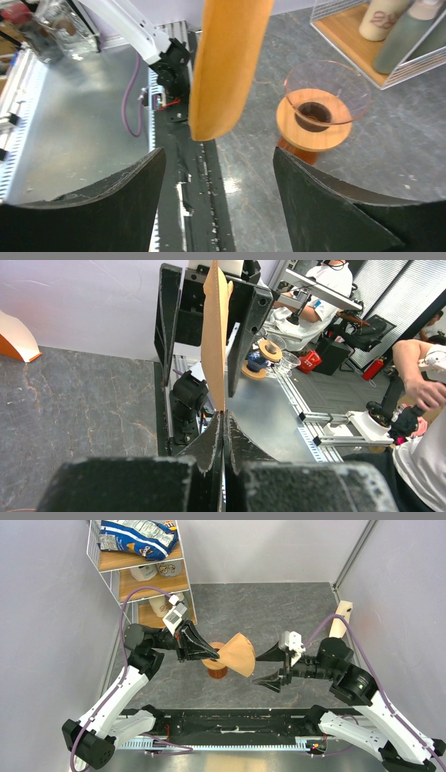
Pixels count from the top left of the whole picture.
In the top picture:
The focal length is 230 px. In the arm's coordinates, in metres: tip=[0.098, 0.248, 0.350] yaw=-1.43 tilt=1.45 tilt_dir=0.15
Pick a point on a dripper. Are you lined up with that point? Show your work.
Dripper: at (312, 139)
Spot straight below the gripper: (238, 228)
Error right in the image ≈ 0.128 m
Error up in the image ≈ 0.107 m
Image right, in the arm's axes = (cos(yaw), sin(yaw)) = (cos(-1.43), sin(-1.43)) = (0.140, -0.990)
Image up, in the arm's axes = (-sin(yaw), cos(yaw)) = (0.990, 0.140)
Move = error right × image right + error up × image up = 0.128 × (0.140, -0.990) + 0.107 × (0.990, 0.140) = (0.124, -0.112) m
Target = tip + move = (0.098, 0.248) + (0.124, -0.112) = (0.222, 0.136) m
Distance to move = √(0.124² + (-0.112)²) = 0.167 m
Lined up (within 0.02 m)? 0.167 ≥ 0.02, so no
